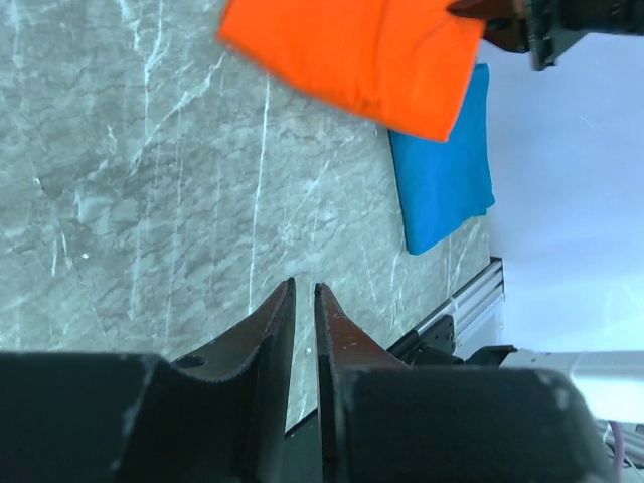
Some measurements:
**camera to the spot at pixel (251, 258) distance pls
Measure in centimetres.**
Approx. 37.0 centimetres

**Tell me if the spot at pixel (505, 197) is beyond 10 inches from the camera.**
Yes

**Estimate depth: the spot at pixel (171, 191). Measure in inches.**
Approx. 12.3 inches

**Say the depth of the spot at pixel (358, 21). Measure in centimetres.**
Approx. 34.5 centimetres

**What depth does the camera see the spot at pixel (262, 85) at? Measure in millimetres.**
Approx. 355 millimetres

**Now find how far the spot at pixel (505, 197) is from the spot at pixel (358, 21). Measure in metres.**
Approx. 0.455 metres

